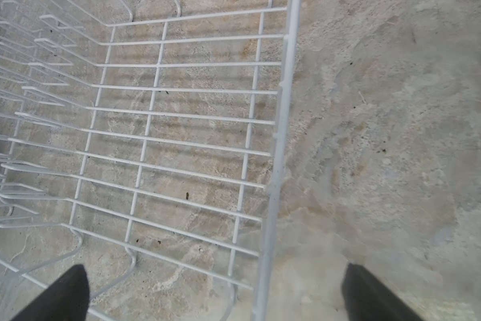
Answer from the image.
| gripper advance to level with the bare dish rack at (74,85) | 0.306 meters |
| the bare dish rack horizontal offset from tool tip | left: 0.195 meters |
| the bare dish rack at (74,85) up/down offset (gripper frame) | down: 0.038 meters |
